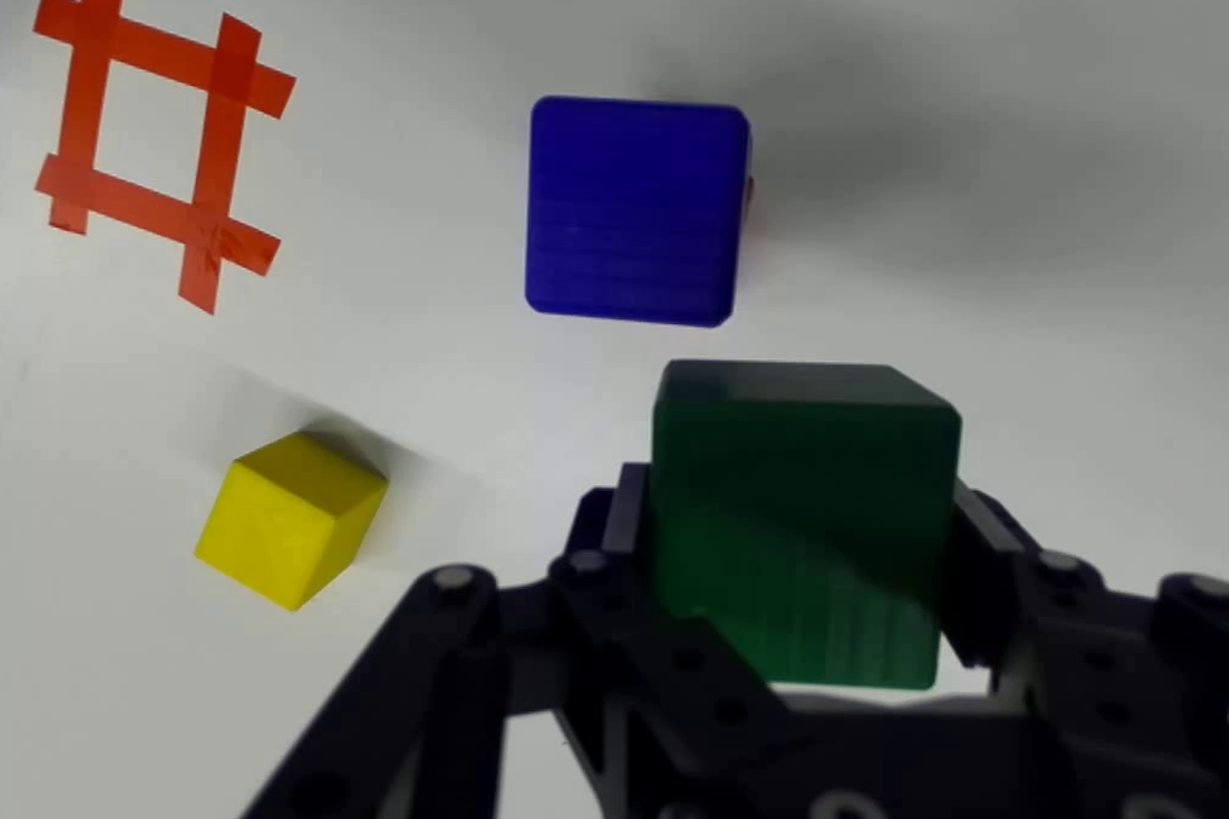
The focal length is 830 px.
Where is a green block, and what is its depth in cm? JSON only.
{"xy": [789, 483], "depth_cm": 14.1}
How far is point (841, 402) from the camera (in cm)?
14.0
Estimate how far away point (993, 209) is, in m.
0.315
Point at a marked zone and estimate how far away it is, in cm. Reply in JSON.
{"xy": [149, 207], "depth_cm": 36.9}
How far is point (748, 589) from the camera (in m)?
0.146
